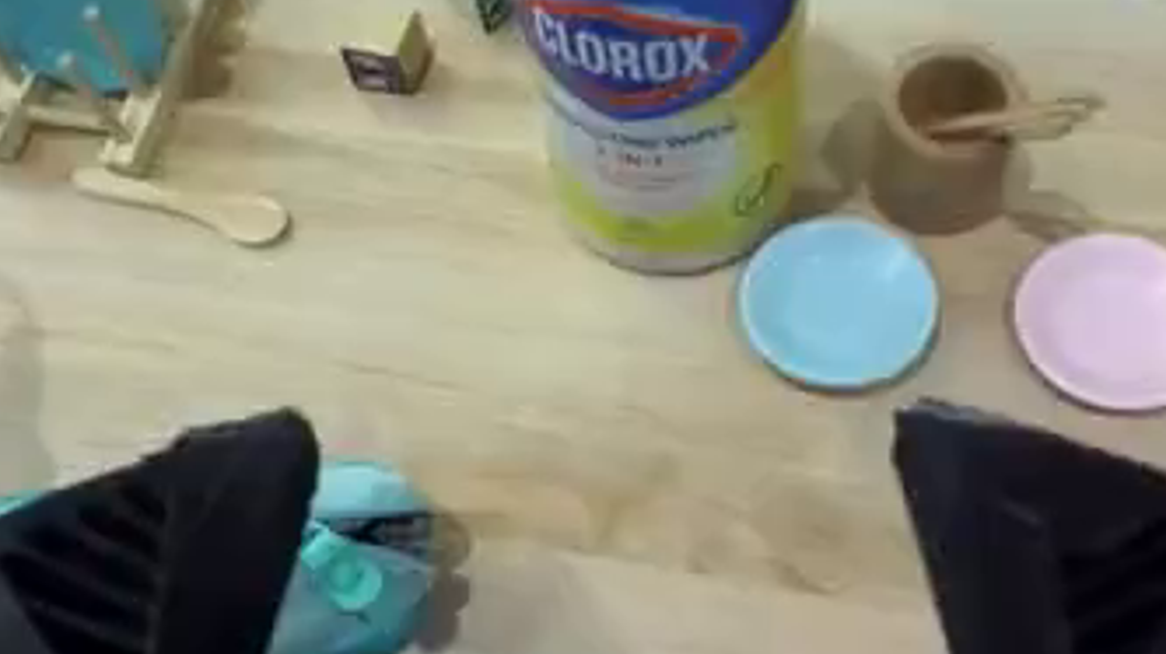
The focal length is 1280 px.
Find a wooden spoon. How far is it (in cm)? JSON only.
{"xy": [243, 218], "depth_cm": 58.7}
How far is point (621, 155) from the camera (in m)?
0.478
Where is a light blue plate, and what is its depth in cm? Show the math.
Position in the image: (835, 292)
Opposite edges: (740, 304), (936, 304)
Size in the image = 936 - 740 = 196 px
Real size ~ 7.9 cm
Distance = focal length * real size / size in the image = 1280 * 7.9 / 196 = 51.6 cm
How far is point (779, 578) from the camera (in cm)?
48.9
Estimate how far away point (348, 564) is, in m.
0.416
